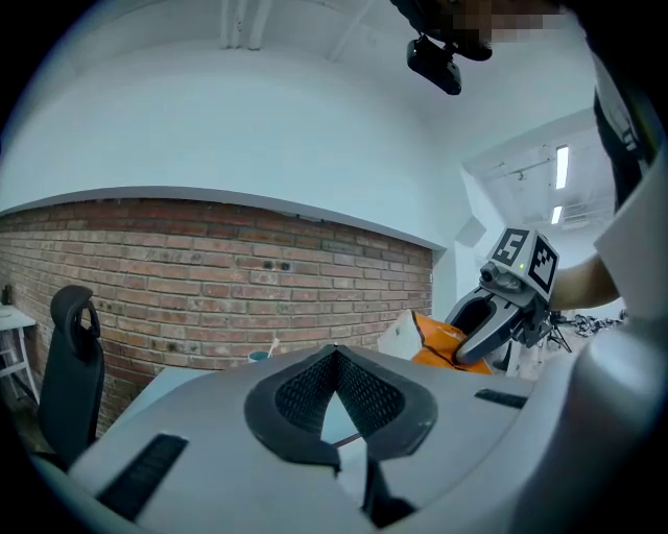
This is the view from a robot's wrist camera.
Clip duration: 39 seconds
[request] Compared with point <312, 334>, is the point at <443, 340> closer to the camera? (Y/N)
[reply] Y
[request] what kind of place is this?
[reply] An indoor office or lab-like room
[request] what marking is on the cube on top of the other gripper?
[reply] It has black and white square tag patterns on its faces.
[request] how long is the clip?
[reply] The clip is 39 seconds long.
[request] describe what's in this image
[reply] A fisheye view from a gripper with dark textured jaws, with a second gripper on the right at an orange and white item, and a wall and an office chair behind.
